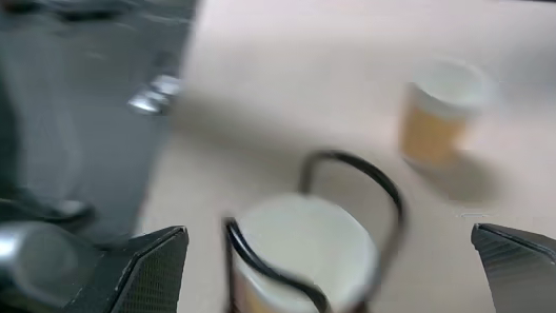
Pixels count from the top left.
How wide is the cup @ (436, 126), so I know how far to open the claw? No need to be exact. Write numbers in words. -> five centimetres
What's the real length of the cup @ (436, 126), longest dimension? No need to be exact. Write numbers in words. -> ten centimetres
Find the depth of the cup @ (436, 126). No need to be exact. Write numbers in words. -> thirty-six centimetres
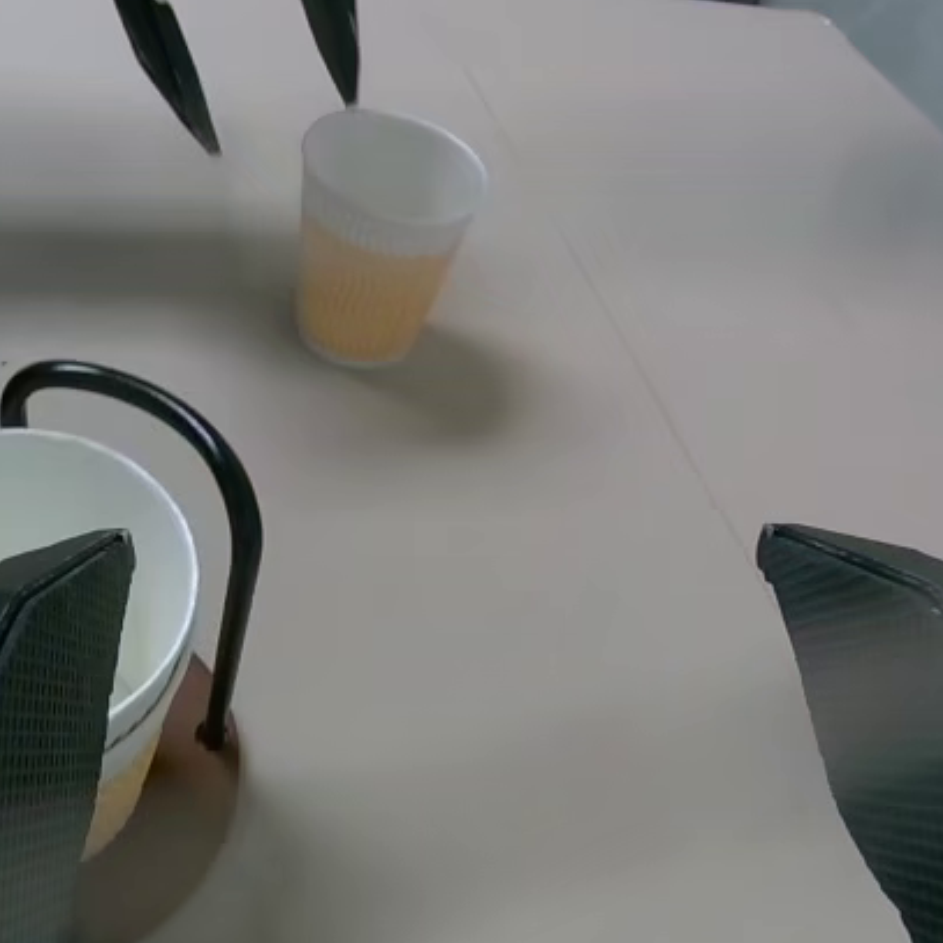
Find the depth of the cup @ (390, 184). No need to be exact. Write numbers in words. -> thirty-seven centimetres
